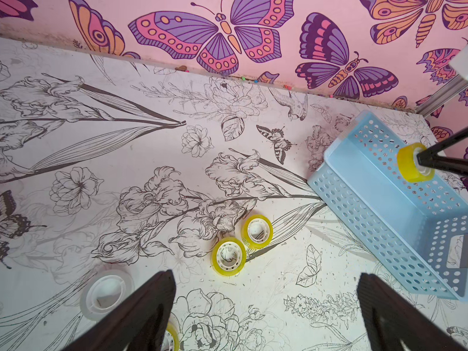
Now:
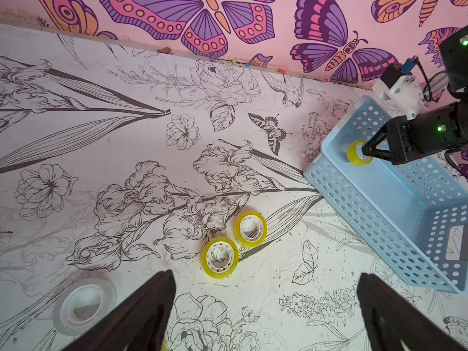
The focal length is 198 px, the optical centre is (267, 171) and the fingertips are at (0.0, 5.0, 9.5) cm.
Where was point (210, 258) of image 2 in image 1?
[219, 257]
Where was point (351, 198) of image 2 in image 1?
[352, 205]
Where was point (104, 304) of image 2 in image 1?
[124, 294]
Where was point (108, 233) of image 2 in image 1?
[128, 230]
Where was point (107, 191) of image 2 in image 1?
[128, 193]
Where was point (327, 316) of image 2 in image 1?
[330, 319]
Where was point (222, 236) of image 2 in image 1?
[231, 237]
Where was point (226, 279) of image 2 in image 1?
[234, 278]
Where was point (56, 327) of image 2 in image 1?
[82, 312]
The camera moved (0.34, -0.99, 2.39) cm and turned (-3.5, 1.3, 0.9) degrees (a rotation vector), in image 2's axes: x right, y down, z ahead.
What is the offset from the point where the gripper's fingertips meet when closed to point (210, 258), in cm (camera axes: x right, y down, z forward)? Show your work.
Same point in image 1: (219, 257)
Lens distortion: small
With the camera's turn undone = (219, 257) rotated by (3.5, -1.3, -0.9) degrees = (217, 244)
Parallax in y = 244 - 258 = -14 px
Pixels from centre = 244 - 171 = 73 px
Depth = (focal length * move down - pixels from centre * move ahead) / parallax = (198 * (-0.99) - 73 * 2.39) / (-14) = (-196.02 - 174.47) / (-14) = -370.49 / (-14) = 26.5 cm
Right of the camera ~ -7.6 cm
Down from the camera ~ 10.8 cm
Offset = (right, down, depth) - fingertips = (-7.6, 10.8, 26.5) - (0.0, 5.0, 9.5) = (-7.6, 5.8, 17.0) cm
If I closed now, would that point be between the fingertips? no
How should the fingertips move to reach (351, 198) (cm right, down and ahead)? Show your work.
Same point in image 1: (352, 205)
Lens distortion: small
With the camera's turn undone = (352, 205) rotated by (3.5, -1.3, -0.9) degrees = (346, 191)
Parallax in y = 191 - 198 = -7 px, too small to triangulate
Depth ~ 31.8 cm
Right of the camera ~ 13.5 cm
Down from the camera ~ 4.1 cm
Offset = (right, down, depth) - fingertips = (13.5, 4.1, 31.8) - (0.0, 5.0, 9.5) = (13.5, -0.9, 22.3) cm
If I closed now, would that point be between the fingertips? no
